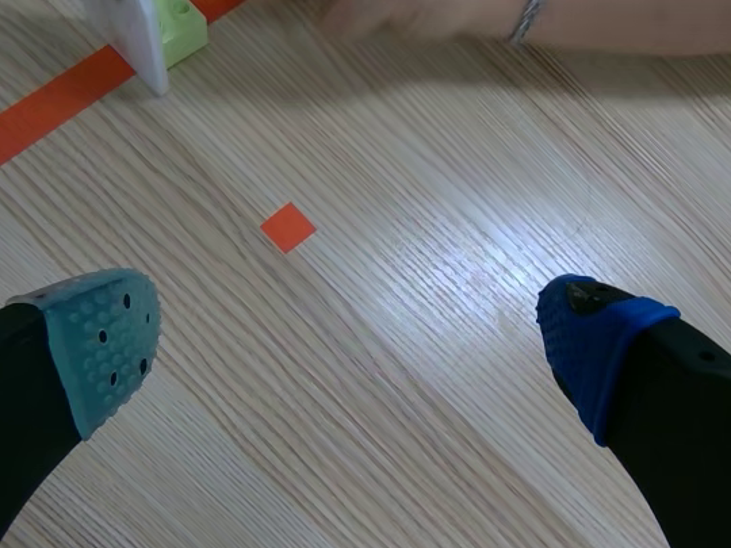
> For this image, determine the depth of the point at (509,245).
28.6cm
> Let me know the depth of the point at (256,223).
26.2cm
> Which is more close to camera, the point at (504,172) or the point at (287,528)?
The point at (287,528)
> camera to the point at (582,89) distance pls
31.7cm
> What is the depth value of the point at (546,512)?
25.9cm
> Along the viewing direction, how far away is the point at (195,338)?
24.6cm
